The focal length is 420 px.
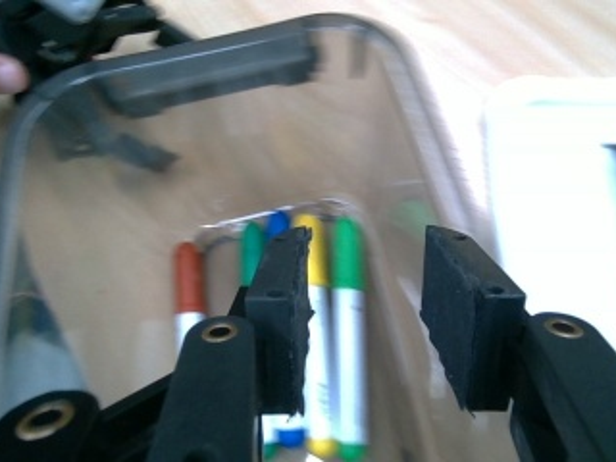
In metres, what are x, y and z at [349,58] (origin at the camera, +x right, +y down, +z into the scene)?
(0.018, -0.075, 0.182)

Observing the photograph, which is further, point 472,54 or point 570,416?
point 472,54

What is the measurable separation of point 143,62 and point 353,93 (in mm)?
92

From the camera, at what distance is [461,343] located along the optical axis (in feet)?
0.254

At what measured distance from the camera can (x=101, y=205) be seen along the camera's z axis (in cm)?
30.6

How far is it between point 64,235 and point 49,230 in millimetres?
13

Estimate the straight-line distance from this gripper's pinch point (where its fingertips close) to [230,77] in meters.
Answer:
0.121

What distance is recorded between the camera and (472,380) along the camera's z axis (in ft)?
0.242

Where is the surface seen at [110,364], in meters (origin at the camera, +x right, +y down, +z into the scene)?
(-0.120, 0.082, 0.261)

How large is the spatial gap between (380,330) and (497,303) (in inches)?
7.26

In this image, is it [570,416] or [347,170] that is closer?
[570,416]

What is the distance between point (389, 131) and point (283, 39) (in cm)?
6.0

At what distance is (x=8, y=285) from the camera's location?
14.8 centimetres

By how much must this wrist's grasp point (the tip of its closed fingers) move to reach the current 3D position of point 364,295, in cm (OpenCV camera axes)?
(2.0, 3.3, 14.5)

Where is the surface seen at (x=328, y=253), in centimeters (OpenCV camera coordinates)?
(1.3, 1.4, 26.4)

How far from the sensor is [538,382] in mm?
62

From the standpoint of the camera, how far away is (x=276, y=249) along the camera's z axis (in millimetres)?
94

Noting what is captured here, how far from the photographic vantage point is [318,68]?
0.624ft

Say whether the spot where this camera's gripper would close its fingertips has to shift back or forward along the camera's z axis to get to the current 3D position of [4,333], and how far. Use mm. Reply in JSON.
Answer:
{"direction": "forward", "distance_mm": 29}

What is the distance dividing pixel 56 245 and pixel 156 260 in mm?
75

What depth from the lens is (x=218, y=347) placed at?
6.7 centimetres

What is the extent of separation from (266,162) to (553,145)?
0.648 ft

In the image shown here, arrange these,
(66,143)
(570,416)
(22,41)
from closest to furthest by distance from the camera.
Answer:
(570,416), (66,143), (22,41)

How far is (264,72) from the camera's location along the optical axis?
0.191m

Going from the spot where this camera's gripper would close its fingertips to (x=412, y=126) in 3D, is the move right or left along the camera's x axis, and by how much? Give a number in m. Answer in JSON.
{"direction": "right", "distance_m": 0.024}

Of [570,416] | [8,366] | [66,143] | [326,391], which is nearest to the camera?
[570,416]
